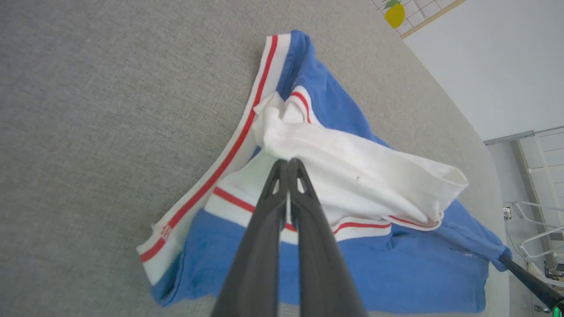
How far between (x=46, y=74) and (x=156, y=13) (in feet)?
0.243

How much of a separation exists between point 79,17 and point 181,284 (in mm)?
161

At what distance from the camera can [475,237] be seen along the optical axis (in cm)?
27.8

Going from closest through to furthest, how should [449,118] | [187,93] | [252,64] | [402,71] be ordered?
[187,93]
[252,64]
[402,71]
[449,118]

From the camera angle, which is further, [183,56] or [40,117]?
[183,56]

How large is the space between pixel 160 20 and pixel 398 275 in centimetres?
30.7

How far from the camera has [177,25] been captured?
14.6cm

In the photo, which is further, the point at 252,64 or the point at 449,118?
the point at 449,118

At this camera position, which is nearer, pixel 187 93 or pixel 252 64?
pixel 187 93

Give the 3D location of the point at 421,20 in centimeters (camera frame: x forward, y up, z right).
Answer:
(77.4, 48.4, 52.4)

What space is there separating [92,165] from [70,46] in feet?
0.222

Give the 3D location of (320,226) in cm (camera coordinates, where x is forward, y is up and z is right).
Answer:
(6.9, -2.5, 1.3)

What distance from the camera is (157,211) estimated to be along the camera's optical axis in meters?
0.123

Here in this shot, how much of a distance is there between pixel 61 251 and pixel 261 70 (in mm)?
161

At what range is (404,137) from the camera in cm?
27.8

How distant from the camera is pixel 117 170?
115 millimetres

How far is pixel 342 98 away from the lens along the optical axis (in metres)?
0.195

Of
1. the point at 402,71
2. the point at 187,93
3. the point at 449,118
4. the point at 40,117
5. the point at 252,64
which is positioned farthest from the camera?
the point at 449,118

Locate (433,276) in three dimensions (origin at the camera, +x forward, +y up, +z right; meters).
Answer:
(0.253, -0.156, 0.188)

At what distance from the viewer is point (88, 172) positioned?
0.108 m

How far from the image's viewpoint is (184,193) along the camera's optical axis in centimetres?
13.2

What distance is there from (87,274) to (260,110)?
0.138 meters

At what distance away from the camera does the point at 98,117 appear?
114 mm
